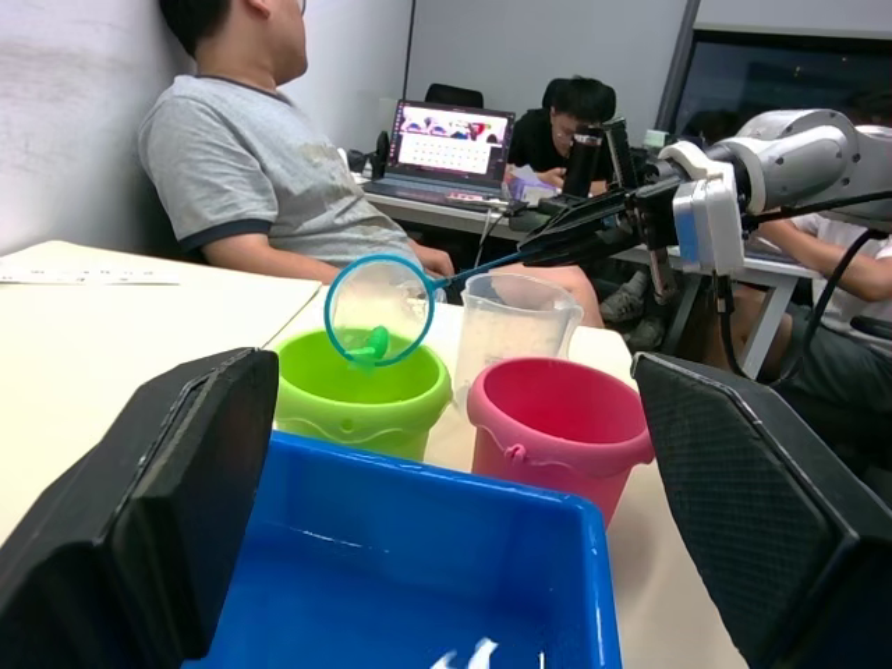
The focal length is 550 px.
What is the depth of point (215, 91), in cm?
89.4
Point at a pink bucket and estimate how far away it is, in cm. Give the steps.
Pixel: (527, 445)
Edge pixels: (470, 395), (642, 464)
Span in the image = sqrt((642 - 470)^2 + (464 - 395)^2) = 185 px
Real span ≈ 10.2 cm
Distance = focal length * real span / span in the image = 550 * 10.2 / 185 = 30.3 cm
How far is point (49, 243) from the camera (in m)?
0.72
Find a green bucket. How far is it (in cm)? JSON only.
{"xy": [379, 410], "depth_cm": 30.2}
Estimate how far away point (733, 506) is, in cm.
7.0
